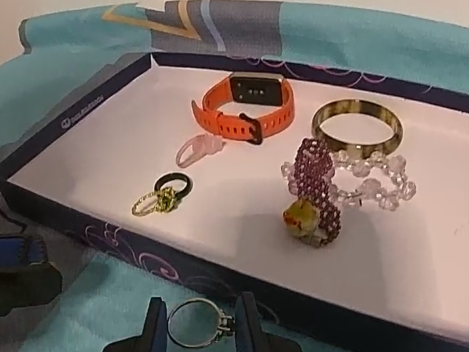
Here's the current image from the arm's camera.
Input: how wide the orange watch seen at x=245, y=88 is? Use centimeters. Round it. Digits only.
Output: 7
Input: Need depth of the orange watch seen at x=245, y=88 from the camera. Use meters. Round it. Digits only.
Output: 0.29
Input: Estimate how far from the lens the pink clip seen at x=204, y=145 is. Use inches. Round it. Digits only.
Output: 10
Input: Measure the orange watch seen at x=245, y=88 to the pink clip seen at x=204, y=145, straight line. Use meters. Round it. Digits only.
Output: 0.07
